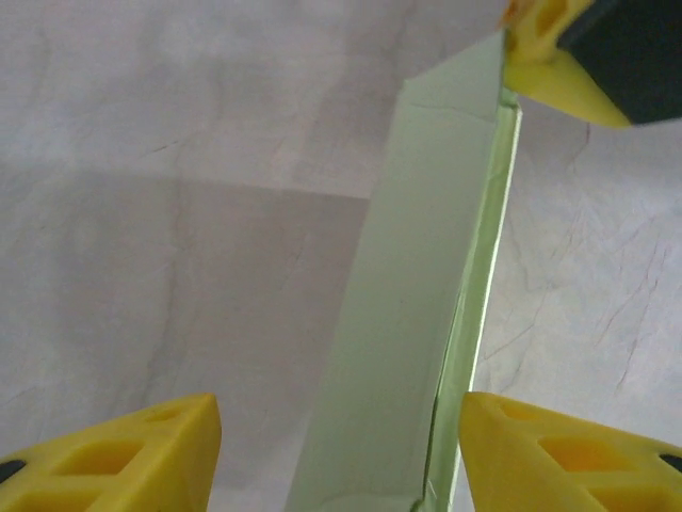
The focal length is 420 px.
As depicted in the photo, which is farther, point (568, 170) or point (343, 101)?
point (343, 101)

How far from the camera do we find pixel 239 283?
241 mm

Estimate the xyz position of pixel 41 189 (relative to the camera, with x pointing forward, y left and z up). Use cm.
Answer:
(27.0, 19.2, 4.4)

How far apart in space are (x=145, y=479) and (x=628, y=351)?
231 millimetres

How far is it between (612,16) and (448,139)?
4.4 centimetres

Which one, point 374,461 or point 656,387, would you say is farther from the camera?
point 656,387

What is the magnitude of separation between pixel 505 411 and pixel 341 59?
0.779 feet

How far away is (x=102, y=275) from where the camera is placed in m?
0.253

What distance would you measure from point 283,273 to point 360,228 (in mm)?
51

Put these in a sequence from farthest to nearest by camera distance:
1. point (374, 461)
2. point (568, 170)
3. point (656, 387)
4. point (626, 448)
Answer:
1. point (568, 170)
2. point (656, 387)
3. point (374, 461)
4. point (626, 448)

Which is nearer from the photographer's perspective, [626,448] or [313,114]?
[626,448]

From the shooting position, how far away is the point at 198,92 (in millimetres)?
268

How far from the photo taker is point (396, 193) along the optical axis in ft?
0.395

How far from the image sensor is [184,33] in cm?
27.8

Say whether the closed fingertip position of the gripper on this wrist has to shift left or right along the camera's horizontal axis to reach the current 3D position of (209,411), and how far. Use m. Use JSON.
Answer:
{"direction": "left", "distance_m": 0.027}

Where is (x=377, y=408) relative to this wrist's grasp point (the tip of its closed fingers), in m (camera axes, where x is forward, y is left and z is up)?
(0.007, -0.009, -0.001)

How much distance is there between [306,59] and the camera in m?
0.263

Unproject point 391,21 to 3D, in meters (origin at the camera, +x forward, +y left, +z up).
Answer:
(0.260, -0.035, 0.147)

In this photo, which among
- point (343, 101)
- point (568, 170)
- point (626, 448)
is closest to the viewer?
point (626, 448)

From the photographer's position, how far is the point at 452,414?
0.119m

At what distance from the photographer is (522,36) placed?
10.7 cm

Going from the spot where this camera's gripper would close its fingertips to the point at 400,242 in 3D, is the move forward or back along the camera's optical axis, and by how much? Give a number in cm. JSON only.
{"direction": "forward", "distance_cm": 2.1}

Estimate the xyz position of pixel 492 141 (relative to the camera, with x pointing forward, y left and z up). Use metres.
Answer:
(0.106, -0.040, 0.030)

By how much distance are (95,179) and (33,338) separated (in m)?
0.105

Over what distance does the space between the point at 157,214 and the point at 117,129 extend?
6.8 centimetres

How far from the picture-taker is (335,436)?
105 millimetres

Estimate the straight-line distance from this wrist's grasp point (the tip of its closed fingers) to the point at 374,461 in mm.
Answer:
17
